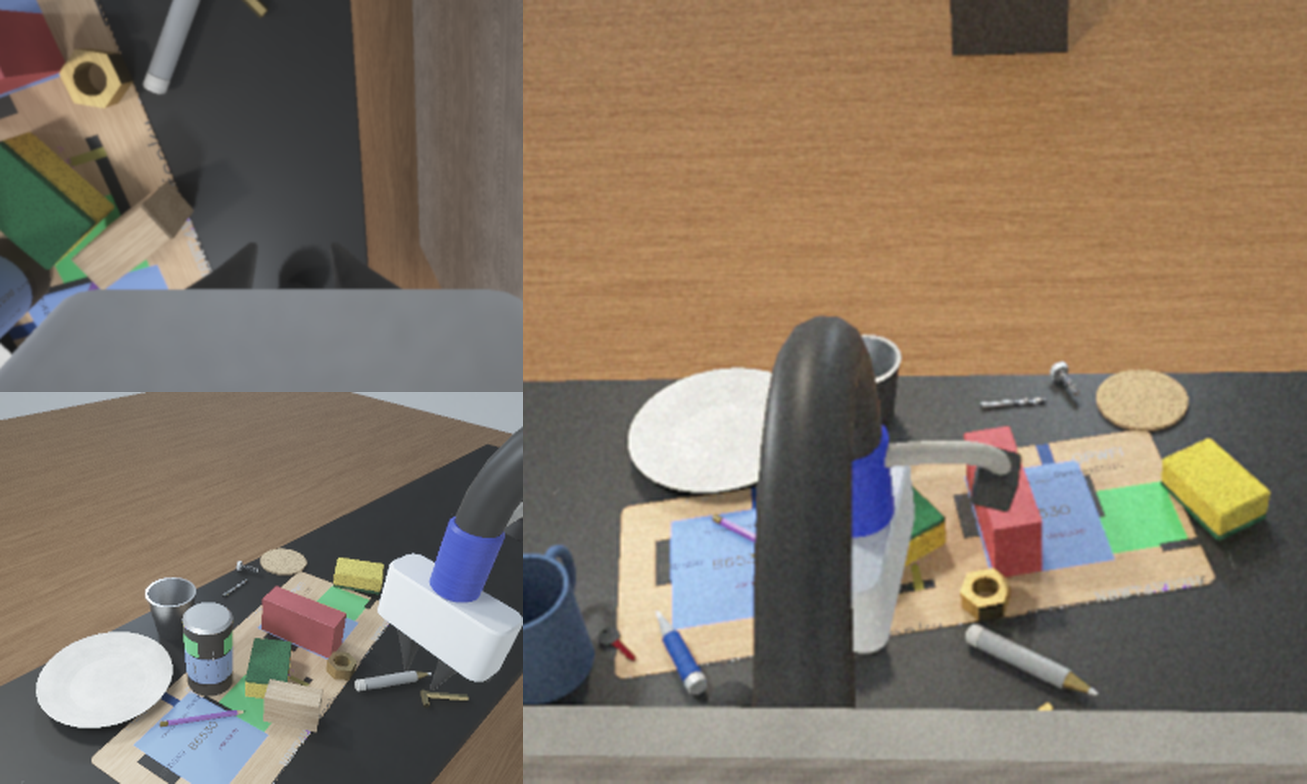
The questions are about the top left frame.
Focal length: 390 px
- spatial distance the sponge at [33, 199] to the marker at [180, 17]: 17.1 centimeters
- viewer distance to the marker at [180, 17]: 26.2 centimeters
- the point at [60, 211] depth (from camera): 31.0 centimeters
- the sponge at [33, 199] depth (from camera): 30.8 centimeters
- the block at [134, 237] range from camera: 29.2 centimeters
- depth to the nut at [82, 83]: 29.5 centimeters
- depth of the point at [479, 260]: 76.4 centimeters
